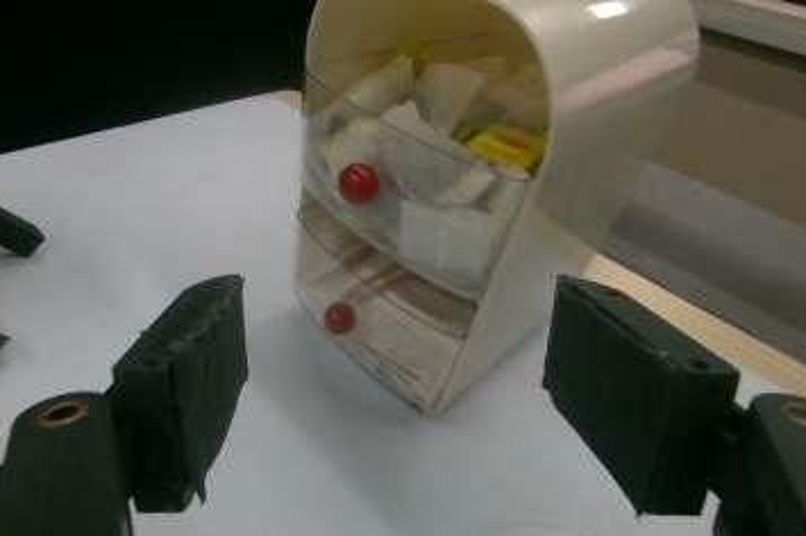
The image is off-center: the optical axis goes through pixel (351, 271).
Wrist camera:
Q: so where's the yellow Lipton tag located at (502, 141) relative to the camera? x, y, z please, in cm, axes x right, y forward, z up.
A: (6.8, 22.1, 5.8)
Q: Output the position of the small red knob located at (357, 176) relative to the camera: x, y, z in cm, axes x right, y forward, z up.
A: (0.3, 21.0, 4.1)
